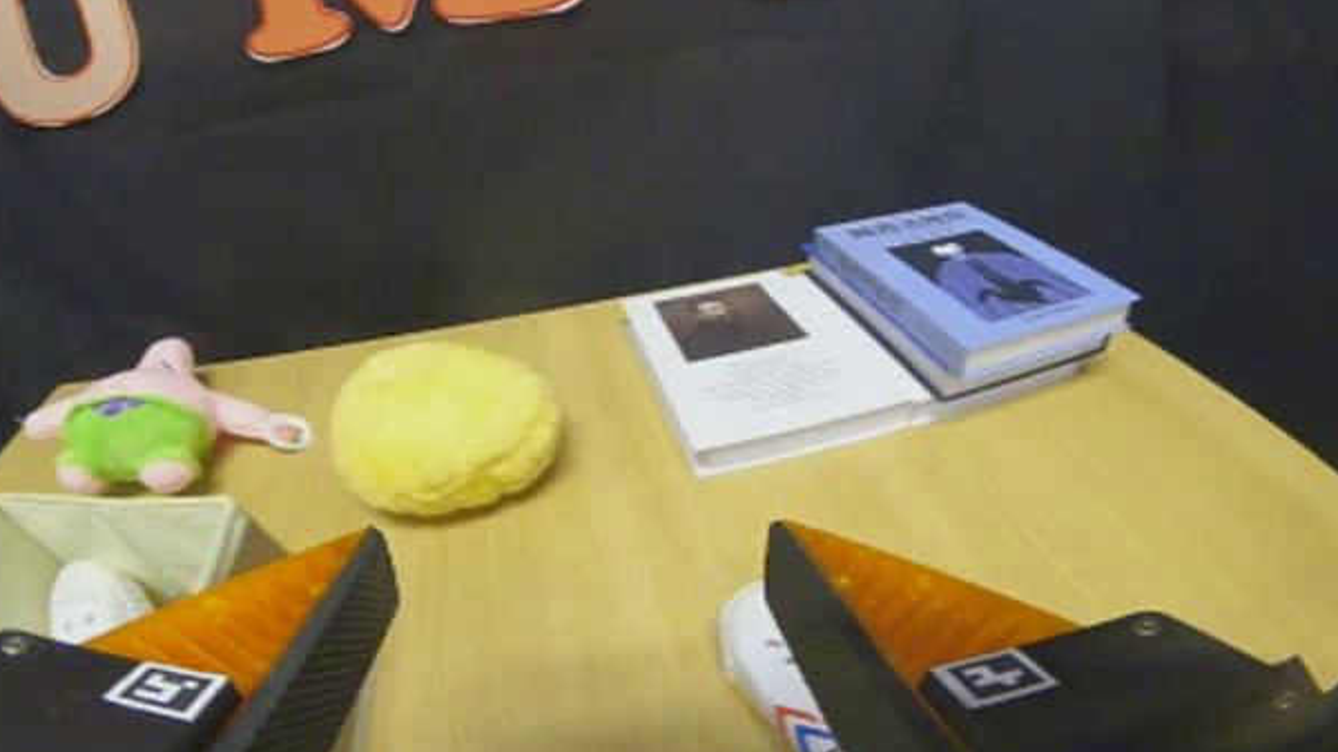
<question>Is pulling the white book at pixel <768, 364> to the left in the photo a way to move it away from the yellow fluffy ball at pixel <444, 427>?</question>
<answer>no</answer>
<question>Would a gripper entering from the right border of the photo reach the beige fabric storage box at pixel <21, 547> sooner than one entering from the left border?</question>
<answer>no</answer>
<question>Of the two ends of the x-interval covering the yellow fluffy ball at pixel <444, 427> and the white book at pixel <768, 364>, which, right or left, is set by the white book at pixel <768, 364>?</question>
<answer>right</answer>
